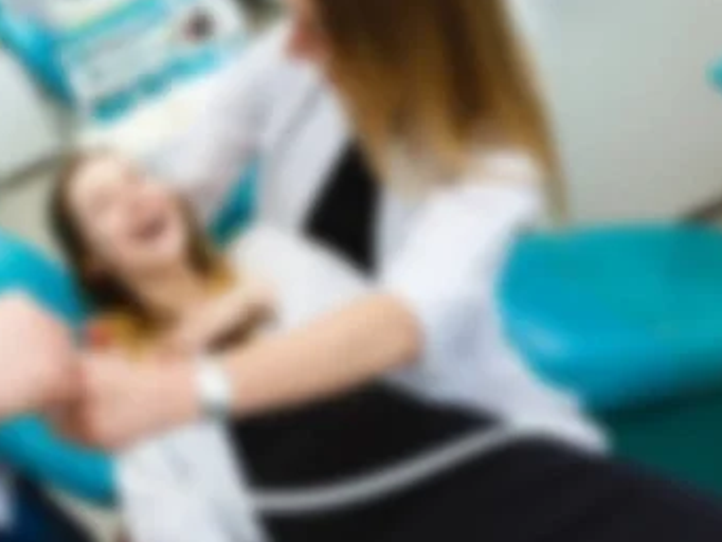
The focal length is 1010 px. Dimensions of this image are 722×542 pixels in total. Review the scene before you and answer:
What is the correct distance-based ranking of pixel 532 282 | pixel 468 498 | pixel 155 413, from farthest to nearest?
pixel 532 282
pixel 468 498
pixel 155 413

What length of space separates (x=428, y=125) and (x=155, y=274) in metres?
0.42

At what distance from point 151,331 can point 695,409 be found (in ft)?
2.89

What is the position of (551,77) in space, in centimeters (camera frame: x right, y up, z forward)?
(37, 37, 201)

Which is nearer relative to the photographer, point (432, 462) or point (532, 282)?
point (432, 462)

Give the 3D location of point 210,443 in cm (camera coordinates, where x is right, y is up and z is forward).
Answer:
(-18, -20, 118)

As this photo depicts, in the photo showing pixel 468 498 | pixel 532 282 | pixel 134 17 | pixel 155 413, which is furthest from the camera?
pixel 134 17

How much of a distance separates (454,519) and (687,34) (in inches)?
54.6

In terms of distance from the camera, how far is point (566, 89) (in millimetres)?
2030

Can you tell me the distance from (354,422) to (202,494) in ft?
0.65

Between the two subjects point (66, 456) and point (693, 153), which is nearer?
point (66, 456)

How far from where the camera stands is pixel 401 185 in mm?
1131

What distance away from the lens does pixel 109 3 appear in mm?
2938

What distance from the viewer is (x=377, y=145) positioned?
3.71ft

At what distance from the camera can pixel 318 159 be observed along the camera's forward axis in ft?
4.02

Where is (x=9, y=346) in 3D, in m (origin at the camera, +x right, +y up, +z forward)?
(-0.25, -0.05, 0.69)

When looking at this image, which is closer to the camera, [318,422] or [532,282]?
[318,422]

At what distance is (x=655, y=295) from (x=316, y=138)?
2.44 ft

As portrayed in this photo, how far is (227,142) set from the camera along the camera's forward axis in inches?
53.9

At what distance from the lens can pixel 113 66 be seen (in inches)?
118

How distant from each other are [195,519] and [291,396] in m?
0.26

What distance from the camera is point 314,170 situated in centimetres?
123

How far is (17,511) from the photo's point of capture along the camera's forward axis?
1.08 meters
